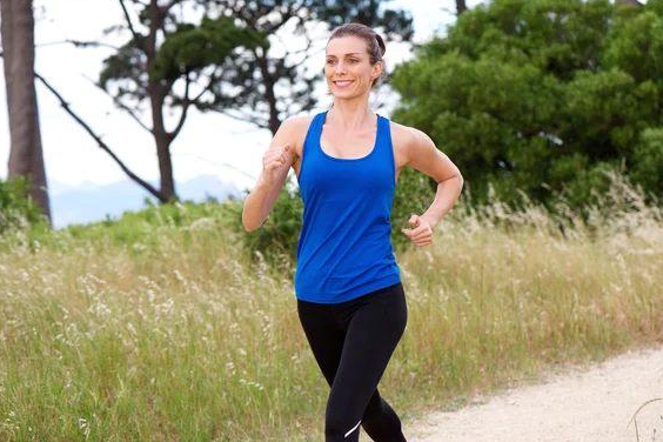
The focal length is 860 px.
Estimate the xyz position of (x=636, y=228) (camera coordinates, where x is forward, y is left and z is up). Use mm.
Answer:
(11065, -3942, -99)

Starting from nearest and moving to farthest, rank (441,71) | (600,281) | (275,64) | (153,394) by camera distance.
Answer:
(153,394) < (600,281) < (441,71) < (275,64)

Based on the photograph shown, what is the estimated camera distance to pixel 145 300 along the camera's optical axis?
746 centimetres

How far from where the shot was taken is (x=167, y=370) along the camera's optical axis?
5.55m

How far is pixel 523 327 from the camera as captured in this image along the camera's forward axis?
7.17 meters

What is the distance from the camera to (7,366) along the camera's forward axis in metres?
5.67

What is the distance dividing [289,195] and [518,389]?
11.7 ft

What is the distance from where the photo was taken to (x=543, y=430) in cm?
550

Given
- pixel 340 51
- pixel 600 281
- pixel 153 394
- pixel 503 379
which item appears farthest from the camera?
pixel 600 281

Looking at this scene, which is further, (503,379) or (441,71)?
(441,71)

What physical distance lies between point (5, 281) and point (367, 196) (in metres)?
5.09

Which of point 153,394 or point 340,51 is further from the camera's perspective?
point 153,394

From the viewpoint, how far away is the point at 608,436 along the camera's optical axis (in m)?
5.26

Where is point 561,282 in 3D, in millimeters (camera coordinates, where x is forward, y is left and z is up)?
(8310, -2228, -598)

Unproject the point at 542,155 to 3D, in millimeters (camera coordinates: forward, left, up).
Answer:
(14119, -3477, 1075)

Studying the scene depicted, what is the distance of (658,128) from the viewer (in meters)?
13.3

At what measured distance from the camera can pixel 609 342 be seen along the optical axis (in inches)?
293

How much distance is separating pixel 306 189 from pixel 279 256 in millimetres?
5297

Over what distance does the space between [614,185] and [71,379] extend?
9.87 meters

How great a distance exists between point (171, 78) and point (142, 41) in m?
1.96

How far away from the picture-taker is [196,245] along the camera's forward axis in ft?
32.3

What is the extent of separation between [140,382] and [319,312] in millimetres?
2558

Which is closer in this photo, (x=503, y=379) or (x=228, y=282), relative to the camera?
(x=503, y=379)
